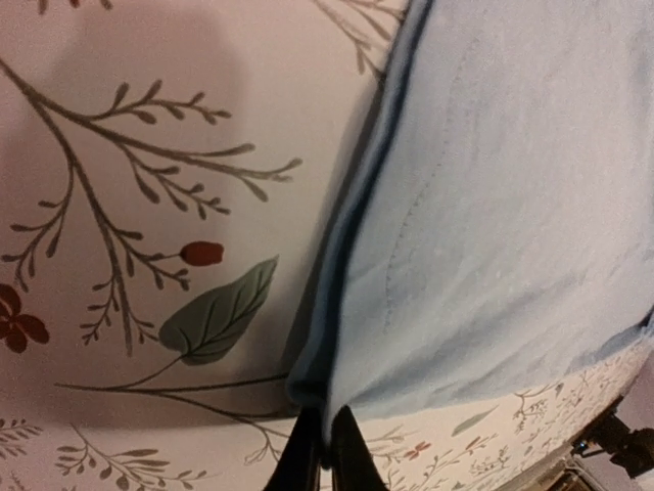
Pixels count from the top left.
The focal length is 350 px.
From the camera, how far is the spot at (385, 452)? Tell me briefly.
Close to 12.9 cm.

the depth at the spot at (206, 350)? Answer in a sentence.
I'd estimate 7.6 cm.

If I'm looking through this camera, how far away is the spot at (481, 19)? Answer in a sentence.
The spot at (481, 19) sits about 6.6 cm away.

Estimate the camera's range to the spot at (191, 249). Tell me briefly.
Maybe 6.5 cm.

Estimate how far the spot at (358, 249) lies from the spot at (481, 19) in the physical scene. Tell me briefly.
Estimated: 6.4 cm.

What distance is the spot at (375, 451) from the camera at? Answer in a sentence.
The camera is 12.5 cm from the spot at (375, 451).

